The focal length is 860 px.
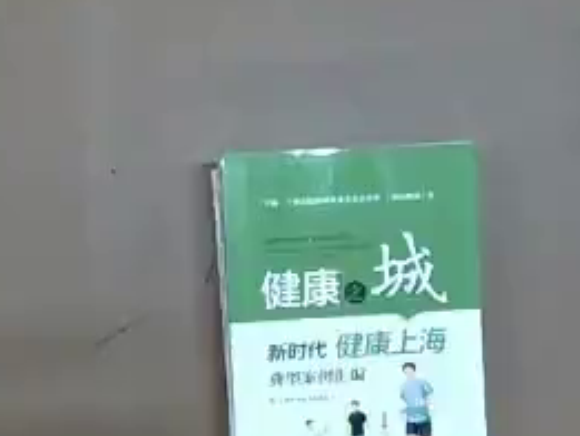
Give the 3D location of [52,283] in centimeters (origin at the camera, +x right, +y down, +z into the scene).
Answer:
(-16.8, 4.6, 59.8)

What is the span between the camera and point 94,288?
23.67 inches

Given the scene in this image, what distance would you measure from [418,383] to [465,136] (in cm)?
18.2

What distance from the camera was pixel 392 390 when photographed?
57.9 centimetres

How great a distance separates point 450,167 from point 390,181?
4.2 cm

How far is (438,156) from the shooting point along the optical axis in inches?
23.02

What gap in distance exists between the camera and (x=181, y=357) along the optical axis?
1.990 feet

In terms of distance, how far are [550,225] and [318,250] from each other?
7.24 inches

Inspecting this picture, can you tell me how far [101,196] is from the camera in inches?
23.74

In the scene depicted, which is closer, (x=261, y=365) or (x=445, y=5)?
(x=261, y=365)

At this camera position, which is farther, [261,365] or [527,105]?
[527,105]

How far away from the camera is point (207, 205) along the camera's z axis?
61.1 centimetres

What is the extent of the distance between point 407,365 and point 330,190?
12.9 centimetres

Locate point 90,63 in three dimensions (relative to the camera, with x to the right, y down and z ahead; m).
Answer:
(-0.141, -0.108, 0.604)

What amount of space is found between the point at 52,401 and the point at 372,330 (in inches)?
9.08

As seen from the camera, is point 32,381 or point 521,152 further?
point 521,152

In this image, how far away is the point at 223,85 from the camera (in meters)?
0.614

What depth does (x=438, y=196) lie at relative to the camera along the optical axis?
58.5cm

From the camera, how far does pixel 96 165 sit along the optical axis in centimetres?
60.3

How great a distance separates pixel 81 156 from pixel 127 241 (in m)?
0.068

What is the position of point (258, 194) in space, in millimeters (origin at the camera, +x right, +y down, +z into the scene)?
(-21, -15, 570)
